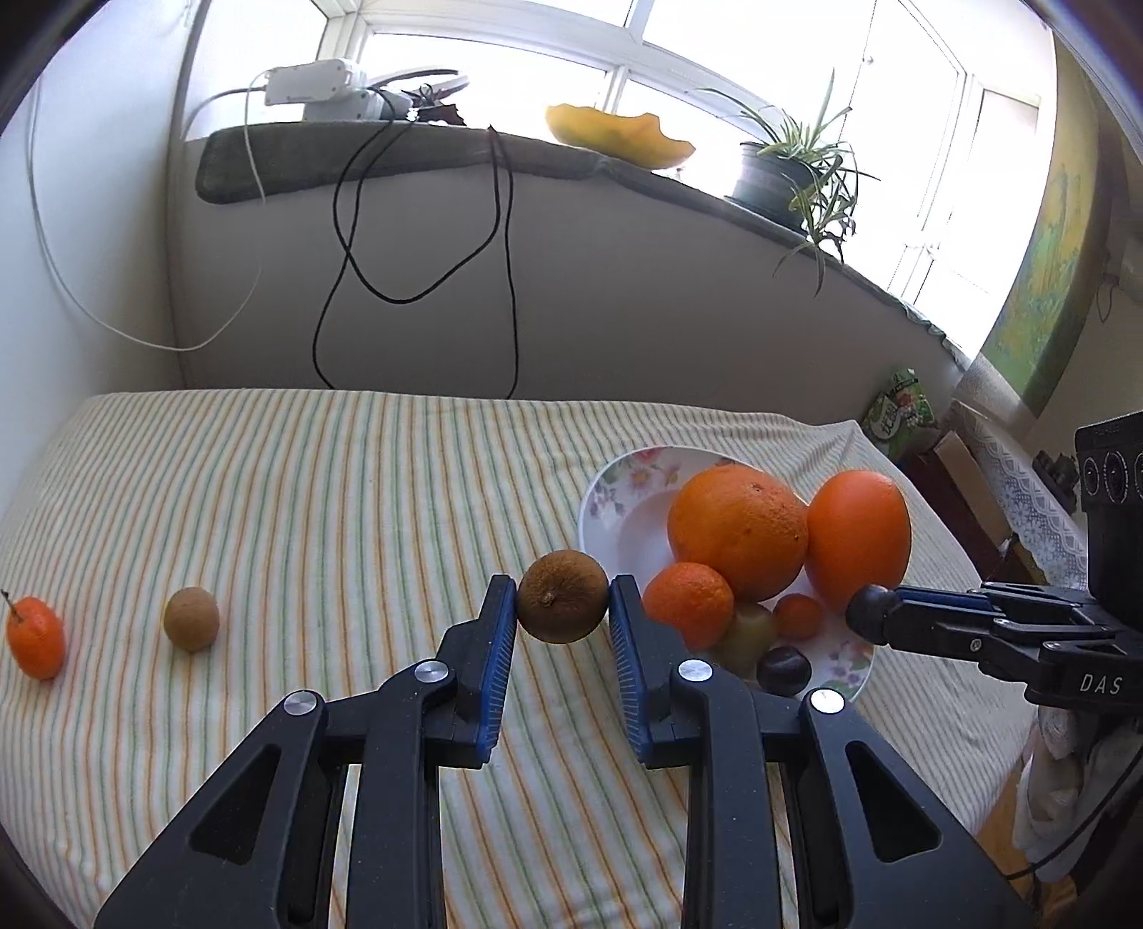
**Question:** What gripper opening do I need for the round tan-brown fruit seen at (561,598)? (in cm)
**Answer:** That'd be about 2.4 cm.

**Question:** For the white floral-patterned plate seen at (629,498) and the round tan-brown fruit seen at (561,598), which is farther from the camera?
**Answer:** Probably the white floral-patterned plate.

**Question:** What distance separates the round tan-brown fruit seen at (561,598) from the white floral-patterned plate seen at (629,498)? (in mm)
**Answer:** Roughly 125 mm in a straight line.

